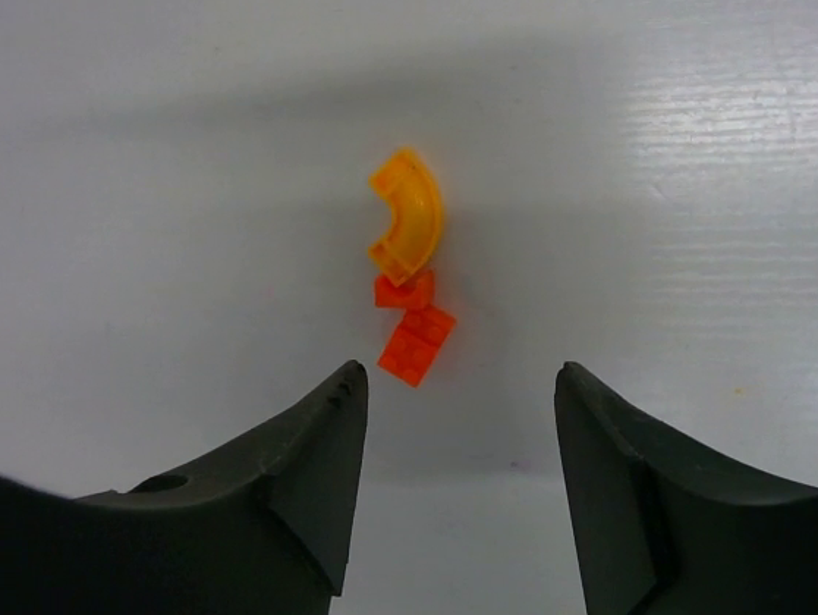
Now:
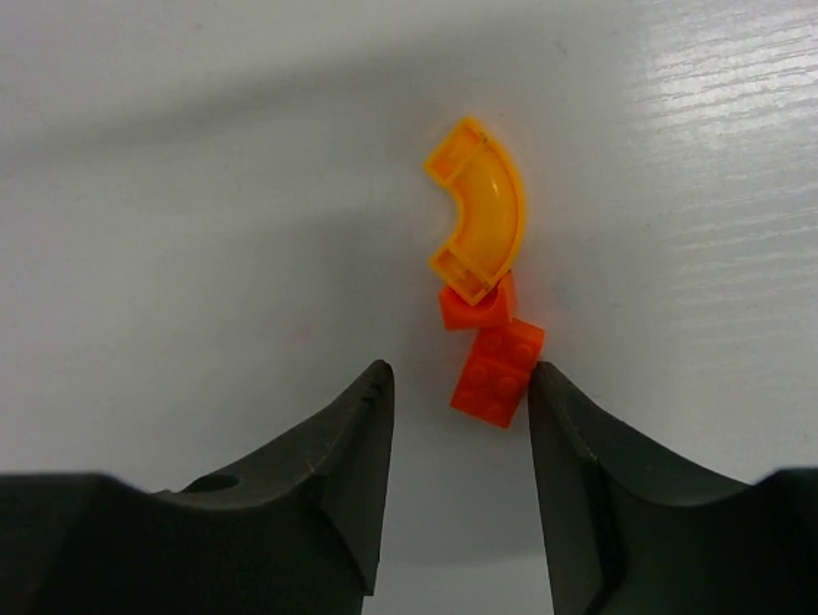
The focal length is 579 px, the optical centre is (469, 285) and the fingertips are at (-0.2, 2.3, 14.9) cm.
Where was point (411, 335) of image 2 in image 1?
[347, 308]
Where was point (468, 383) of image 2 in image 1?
[391, 350]
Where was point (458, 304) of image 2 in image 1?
[387, 287]
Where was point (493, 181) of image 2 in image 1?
[418, 198]
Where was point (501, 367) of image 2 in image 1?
[417, 341]
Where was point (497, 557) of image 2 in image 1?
[405, 485]
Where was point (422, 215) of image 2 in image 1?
[365, 214]
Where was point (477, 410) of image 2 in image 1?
[396, 371]
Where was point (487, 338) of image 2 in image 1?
[408, 317]
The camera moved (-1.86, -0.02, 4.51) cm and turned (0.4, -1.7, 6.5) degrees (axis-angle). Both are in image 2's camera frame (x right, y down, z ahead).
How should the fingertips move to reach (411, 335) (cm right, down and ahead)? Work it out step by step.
Same point in image 1: (347, 308)
Lens distortion: small
Corrected for the turn = (347, 308) rotated by (-0.4, 1.7, -6.5) degrees = (368, 325)
Parallax in x = 368 - 411 = -43 px
Pixels from centre = 368 - 469 = -101 px
Depth = (focal length × move right - pixels from centre × move ahead) / parallax = (579 × (-1.86) - (-101) × 4.51) / (-43) = (-1076.94 - (-455.51)) / (-43) = -621.43 / (-43) = 14.5 cm
Right of the camera = (x - centre x) × depth / focal length = (411 - 469) × 14.5 / 579 = -1.5 cm
Down from the camera = (y - centre y) × depth / focal length = (335 - 285) × 14.5 / 579 = 1.3 cm
Offset = (right, down, depth) - fingertips = (-1.5, 1.3, 14.5) - (-0.2, 2.3, 14.9) = (-1.3, -1.0, -0.4) cm
Is that point where the fingertips would close? maybe
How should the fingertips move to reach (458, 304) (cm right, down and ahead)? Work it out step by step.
Same point in image 1: (387, 287)
Lens distortion: small
Corrected for the turn = (387, 287) rotated by (-0.4, 1.7, -6.5) degrees = (405, 299)
Parallax in x = 405 - 458 = -53 px
Pixels from centre = 405 - 469 = -64 px
Depth = (focal length × move right - pixels from centre × move ahead) / parallax = (579 × (-1.86) - (-64) × 4.51) / (-53) = (-1076.94 - (-288.64)) / (-53) = -788.3 / (-53) = 14.9 cm
Right of the camera = (x - centre x) × depth / focal length = (458 - 469) × 14.9 / 579 = -0.3 cm
Down from the camera = (y - centre y) × depth / focal length = (304 - 285) × 14.9 / 579 = 0.5 cm
Offset = (right, down, depth) - fingertips = (-0.3, 0.5, 14.9) - (-0.2, 2.3, 14.9) = (-0.1, -1.8, 0.0) cm
Is that point where the fingertips would close? maybe
